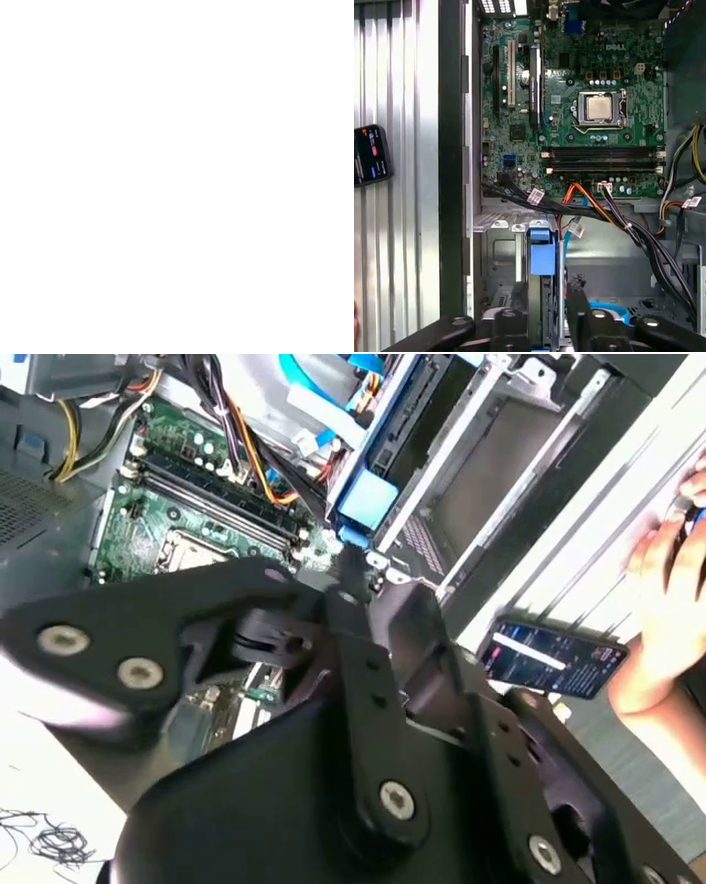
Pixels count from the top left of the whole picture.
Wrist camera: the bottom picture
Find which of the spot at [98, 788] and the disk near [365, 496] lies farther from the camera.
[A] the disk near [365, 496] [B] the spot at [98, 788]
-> A
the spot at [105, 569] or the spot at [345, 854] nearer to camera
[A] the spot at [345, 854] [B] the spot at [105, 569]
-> A
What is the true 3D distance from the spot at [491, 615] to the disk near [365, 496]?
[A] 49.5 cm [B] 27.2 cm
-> B
